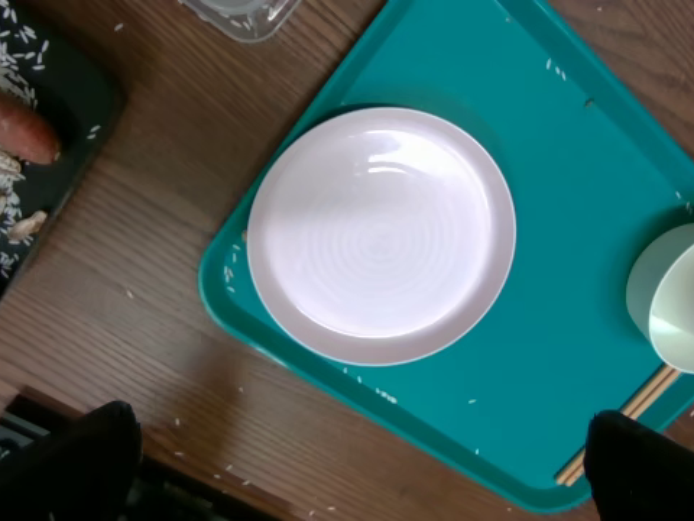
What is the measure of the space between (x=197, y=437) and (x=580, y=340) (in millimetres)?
329

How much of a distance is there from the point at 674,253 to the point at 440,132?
0.19 metres

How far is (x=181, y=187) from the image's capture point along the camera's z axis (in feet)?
1.05

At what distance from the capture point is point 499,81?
31.1 centimetres

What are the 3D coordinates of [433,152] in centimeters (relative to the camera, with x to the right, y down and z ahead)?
(5.9, -7.4, 32.0)

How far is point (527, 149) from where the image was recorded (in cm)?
32.8

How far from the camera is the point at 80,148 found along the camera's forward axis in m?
0.30

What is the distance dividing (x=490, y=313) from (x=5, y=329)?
1.184 ft

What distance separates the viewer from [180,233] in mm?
330

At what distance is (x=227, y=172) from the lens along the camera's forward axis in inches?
12.57

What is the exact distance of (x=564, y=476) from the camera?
0.43 m

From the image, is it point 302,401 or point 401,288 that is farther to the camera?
point 302,401

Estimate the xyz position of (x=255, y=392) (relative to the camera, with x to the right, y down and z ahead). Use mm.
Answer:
(-73, 106, 378)

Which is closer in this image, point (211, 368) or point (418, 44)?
point (418, 44)

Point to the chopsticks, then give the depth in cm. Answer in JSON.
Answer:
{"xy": [648, 392], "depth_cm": 40.7}

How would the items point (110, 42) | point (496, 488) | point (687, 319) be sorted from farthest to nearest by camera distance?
point (496, 488) → point (687, 319) → point (110, 42)

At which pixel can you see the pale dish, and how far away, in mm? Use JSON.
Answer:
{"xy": [688, 295], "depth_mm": 318}

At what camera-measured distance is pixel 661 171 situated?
1.119 ft

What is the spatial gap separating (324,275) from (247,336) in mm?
72
